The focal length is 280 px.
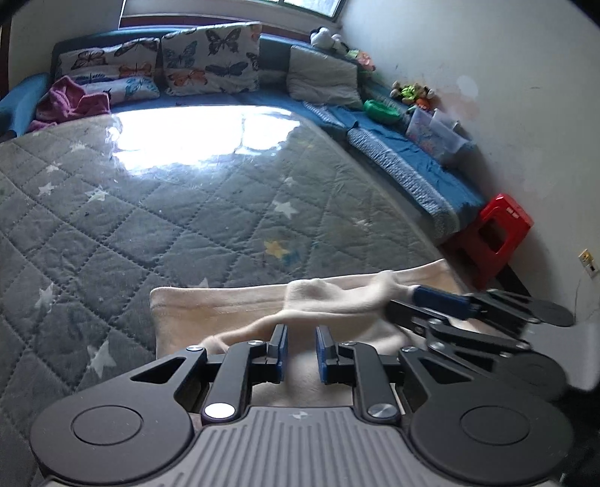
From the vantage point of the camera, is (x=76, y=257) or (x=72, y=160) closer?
(x=76, y=257)

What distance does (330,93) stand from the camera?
5.622ft

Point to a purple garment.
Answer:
(71,101)

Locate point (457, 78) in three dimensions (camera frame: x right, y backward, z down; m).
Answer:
(1.168, -1.477, -1.381)

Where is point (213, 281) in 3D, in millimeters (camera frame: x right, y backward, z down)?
(-67, -205, 13)

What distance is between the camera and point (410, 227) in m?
0.348

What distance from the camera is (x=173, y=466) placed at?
0.041 metres

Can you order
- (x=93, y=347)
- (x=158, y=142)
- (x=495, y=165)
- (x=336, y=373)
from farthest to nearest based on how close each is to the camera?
(x=495, y=165), (x=158, y=142), (x=93, y=347), (x=336, y=373)

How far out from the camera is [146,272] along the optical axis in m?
0.189

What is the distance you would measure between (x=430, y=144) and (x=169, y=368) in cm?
198.2

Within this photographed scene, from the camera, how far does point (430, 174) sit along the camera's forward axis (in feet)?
4.641

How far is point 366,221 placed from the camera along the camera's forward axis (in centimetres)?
32.1

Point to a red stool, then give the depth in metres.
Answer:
(503,232), 1.364 metres

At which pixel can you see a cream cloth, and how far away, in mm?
(225, 311), 168 mm

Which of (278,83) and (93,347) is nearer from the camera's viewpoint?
(93,347)

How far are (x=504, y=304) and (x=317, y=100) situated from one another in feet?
6.232

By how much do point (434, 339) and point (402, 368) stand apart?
83mm

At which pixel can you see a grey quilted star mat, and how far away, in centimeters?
(188, 225), 23.1 centimeters

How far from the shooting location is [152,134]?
0.309 metres

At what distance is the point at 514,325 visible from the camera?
0.504 feet
